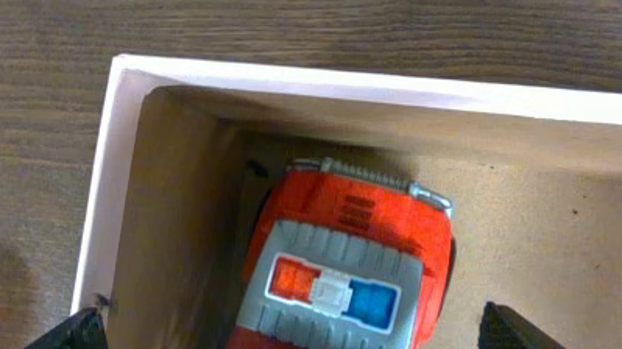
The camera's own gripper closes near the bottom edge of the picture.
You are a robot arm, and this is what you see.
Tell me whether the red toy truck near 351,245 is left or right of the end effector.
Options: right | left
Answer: right
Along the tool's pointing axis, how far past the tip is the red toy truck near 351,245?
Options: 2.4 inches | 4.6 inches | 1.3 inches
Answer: 1.3 inches
